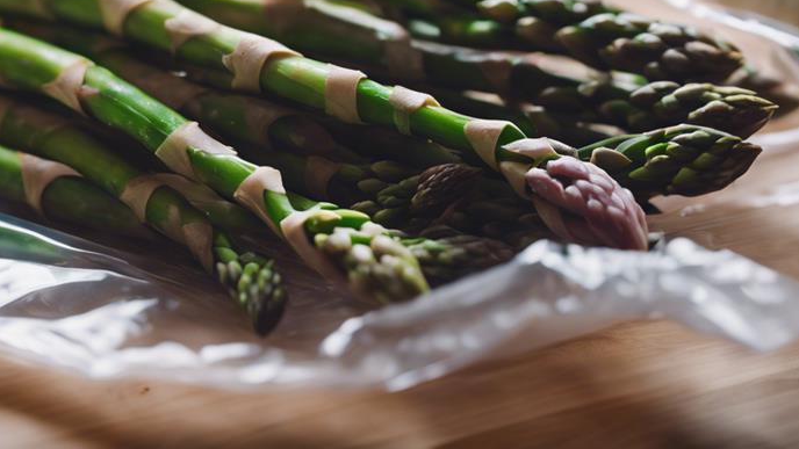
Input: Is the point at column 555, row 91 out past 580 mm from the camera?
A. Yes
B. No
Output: B
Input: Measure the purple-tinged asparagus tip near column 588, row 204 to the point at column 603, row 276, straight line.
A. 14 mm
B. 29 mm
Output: A
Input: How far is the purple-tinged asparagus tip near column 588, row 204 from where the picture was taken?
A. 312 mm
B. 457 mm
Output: A
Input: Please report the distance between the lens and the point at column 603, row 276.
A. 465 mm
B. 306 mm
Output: B
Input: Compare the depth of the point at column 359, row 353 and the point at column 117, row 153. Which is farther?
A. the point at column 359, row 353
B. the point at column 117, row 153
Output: B
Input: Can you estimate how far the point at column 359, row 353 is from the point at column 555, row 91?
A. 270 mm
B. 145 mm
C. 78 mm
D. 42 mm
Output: C
